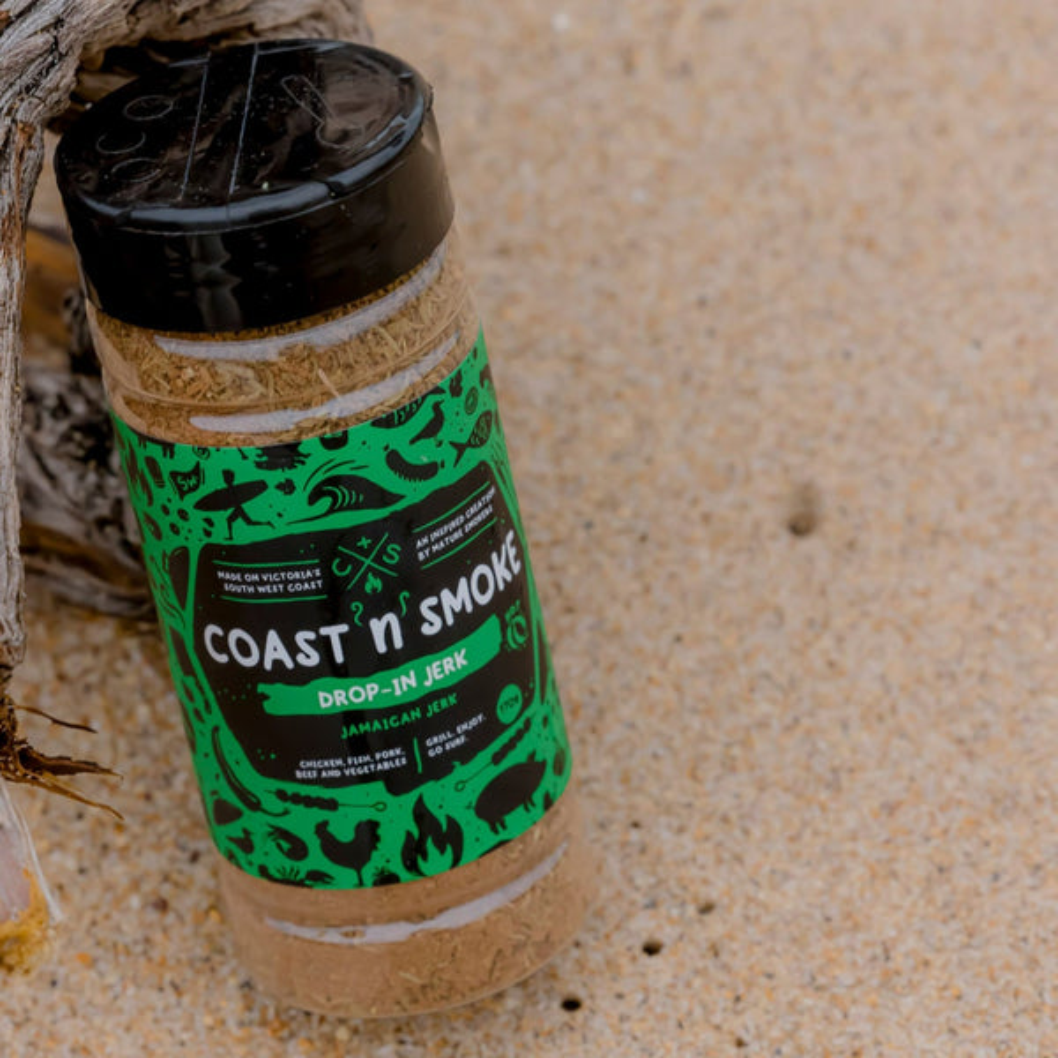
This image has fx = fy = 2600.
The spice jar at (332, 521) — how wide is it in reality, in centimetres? roughly 6.1 cm
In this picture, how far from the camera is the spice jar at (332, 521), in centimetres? Estimated at 42.5 cm.
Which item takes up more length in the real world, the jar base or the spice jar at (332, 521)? In real life, the spice jar.
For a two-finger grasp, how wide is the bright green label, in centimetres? Roughly 6.3 cm.
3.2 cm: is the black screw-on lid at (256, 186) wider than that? Yes
